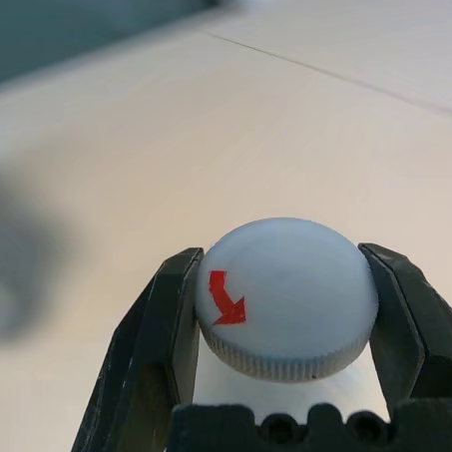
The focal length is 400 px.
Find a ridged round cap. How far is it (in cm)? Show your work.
Position in the image: (287, 295)
Edges: (196, 299), (377, 299)
Size in the image = 377 - 196 = 181 px
True size ≈ 4.9 cm
Depth = focal length × true size / size in the image = 400 × 4.9 / 181 = 10.8 cm
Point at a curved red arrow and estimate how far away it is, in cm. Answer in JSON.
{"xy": [233, 315], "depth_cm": 9.9}
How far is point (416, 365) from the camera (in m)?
0.08
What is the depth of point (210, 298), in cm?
10.3
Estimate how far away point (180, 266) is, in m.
0.11
